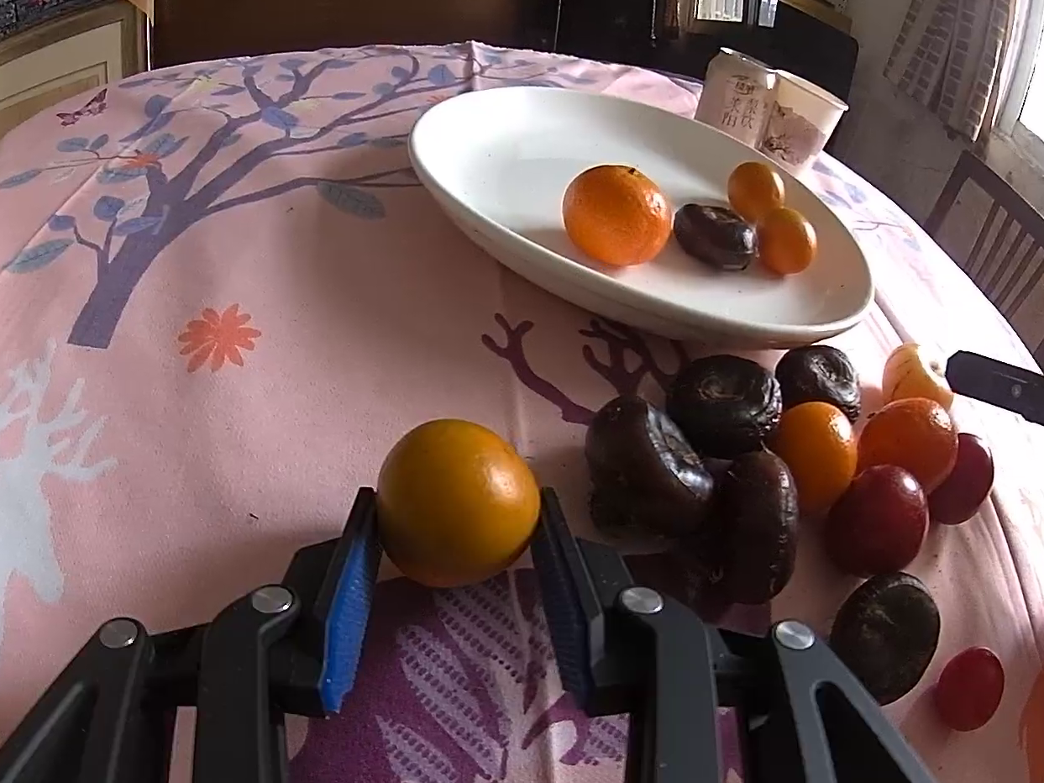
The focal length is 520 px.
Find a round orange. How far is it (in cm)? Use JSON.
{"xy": [458, 505], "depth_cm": 9.5}
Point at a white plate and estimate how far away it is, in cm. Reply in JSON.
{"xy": [504, 160], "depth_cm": 27.8}
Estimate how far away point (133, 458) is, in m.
0.14
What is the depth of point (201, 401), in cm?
15.7
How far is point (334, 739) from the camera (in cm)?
9.7
